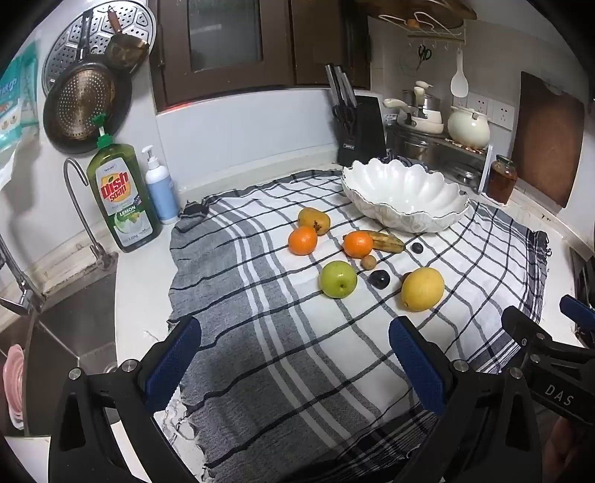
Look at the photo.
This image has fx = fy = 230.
the knife block at (359, 126) depth from viewpoint: 566 mm.
range to the spot at pixel (411, 122): 608 mm.
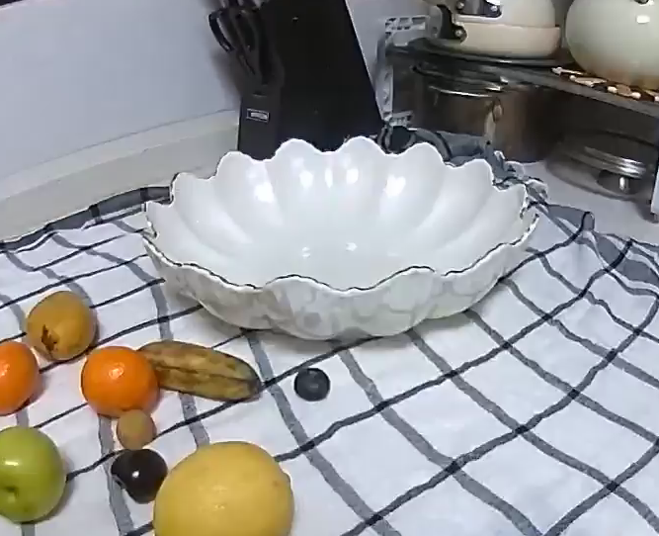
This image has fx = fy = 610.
the spot at pixel (369, 71) depth from viewpoint: 785 mm.
range to the lemon at (223, 506): 229 mm.
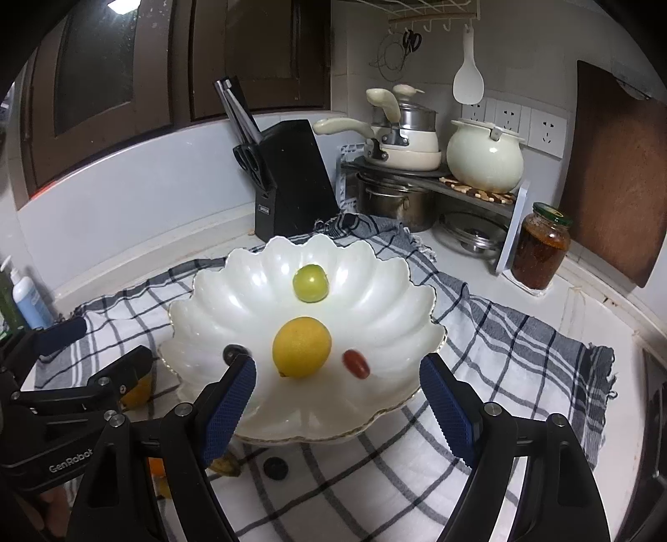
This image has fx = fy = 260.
the white scalloped bowl at (375, 309) depth from viewpoint: 320 mm.
range to the black disc at (275, 468): 169 mm.
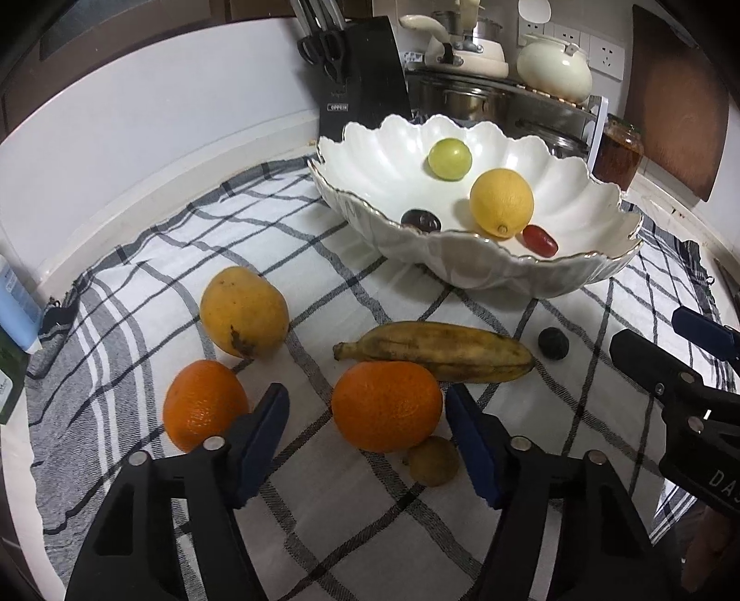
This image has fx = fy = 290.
the checked cloth at (324, 509) depth from viewpoint: 105 mm.
range to the spot at pixel (381, 174): 270 mm.
